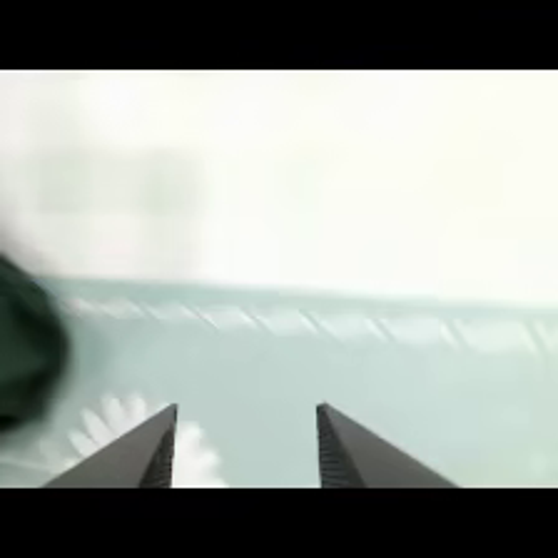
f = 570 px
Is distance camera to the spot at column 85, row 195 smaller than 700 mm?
yes

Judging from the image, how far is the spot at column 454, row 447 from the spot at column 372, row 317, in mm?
around 78 mm

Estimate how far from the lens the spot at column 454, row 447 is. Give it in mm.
around 294 mm

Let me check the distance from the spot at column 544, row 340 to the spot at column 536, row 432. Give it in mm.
around 45 mm

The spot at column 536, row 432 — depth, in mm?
around 276 mm

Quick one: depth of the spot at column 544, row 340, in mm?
around 271 mm

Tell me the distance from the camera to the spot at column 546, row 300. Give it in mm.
around 269 mm

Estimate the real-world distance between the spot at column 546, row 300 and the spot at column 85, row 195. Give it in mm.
around 266 mm

